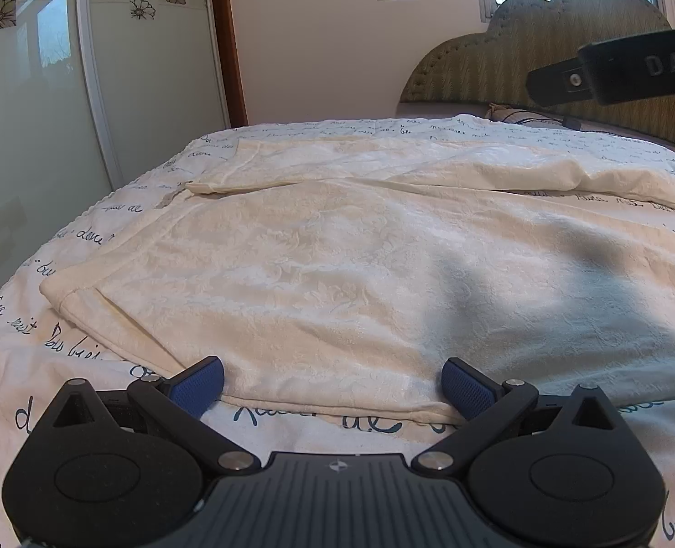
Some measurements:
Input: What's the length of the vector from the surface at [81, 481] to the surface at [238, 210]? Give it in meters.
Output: 0.255 meters
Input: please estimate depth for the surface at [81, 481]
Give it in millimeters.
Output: 42 millimeters
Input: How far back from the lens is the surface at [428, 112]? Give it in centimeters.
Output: 133.5 centimeters
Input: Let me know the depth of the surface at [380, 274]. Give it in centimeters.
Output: 20.1 centimeters
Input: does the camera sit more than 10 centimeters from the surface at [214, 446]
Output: no
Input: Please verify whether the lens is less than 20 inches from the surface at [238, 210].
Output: yes
